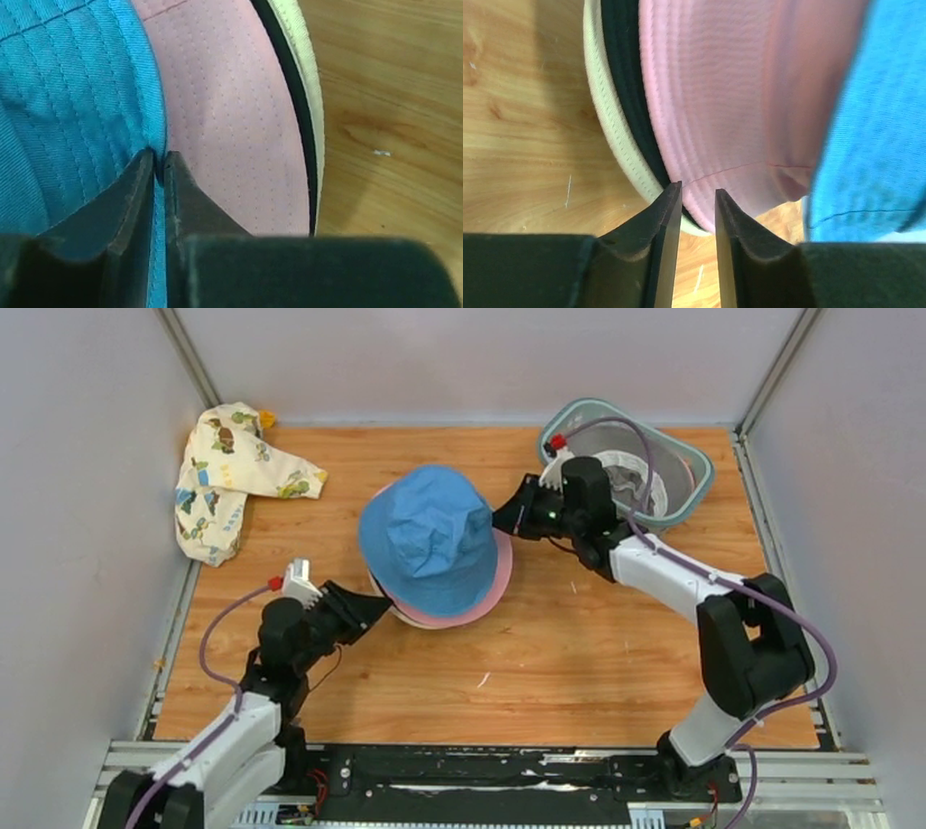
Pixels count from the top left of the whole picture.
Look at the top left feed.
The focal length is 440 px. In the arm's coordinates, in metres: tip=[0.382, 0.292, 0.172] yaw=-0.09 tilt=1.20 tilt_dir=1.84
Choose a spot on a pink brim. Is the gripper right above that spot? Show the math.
Pink brim: pixel (215, 62)
Where the gripper would land: (202, 165)
Error right in the image ≈ 0.010 m
Error up in the image ≈ 0.038 m
Image right, in the arm's axes = (cos(yaw), sin(yaw)) = (cos(-0.09), sin(-0.09)) = (0.996, -0.090)
Image up, in the arm's axes = (-sin(yaw), cos(yaw)) = (0.090, 0.996)
Move = error right × image right + error up × image up = 0.010 × (0.996, -0.090) + 0.038 × (0.090, 0.996) = (0.013, 0.037) m
Goal = tip + move = (0.382, 0.292) + (0.013, 0.037) = (0.395, 0.329) m
Distance to move = √(0.013² + 0.037²) = 0.039 m
Lined up (within 0.02 m)? 0.039 ≥ 0.02, so no
